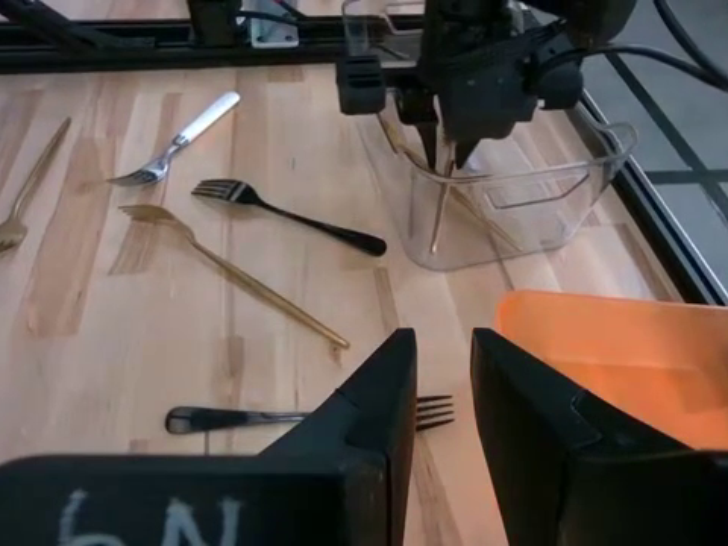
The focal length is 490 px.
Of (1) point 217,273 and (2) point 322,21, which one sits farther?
(2) point 322,21

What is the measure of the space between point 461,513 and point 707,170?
195.6 centimetres

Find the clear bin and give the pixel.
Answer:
(533, 197)

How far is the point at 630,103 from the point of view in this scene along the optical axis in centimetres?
196.2

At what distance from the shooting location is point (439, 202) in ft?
1.080

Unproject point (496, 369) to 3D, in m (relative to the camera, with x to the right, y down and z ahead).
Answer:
(0.023, 0.017, 0.084)

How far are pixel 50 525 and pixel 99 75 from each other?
63.5 centimetres

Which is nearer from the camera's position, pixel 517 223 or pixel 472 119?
pixel 472 119

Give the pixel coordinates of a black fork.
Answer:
(304, 413)

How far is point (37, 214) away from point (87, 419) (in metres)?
0.202

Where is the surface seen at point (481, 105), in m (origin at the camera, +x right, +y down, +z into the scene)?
(0.073, -0.104, 0.298)

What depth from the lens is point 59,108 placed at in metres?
0.521

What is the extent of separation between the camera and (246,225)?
41.8 cm

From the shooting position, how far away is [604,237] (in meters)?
0.406

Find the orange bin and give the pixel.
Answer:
[652,364]

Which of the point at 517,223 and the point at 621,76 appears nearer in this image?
the point at 517,223

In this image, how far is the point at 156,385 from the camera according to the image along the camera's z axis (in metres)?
0.331

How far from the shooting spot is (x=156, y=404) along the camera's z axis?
1.062 feet

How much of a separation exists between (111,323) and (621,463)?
1.217 ft

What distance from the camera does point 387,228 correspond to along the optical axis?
0.415 m
